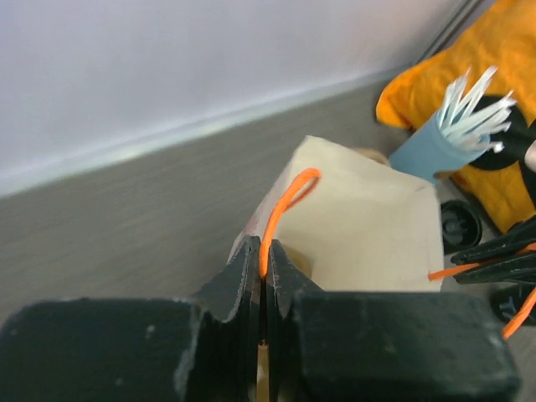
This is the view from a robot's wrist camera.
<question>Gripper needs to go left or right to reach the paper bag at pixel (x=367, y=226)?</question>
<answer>Right, no doubt.</answer>
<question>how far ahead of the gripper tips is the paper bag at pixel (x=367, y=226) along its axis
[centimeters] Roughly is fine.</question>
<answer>Estimated 9 centimeters.</answer>
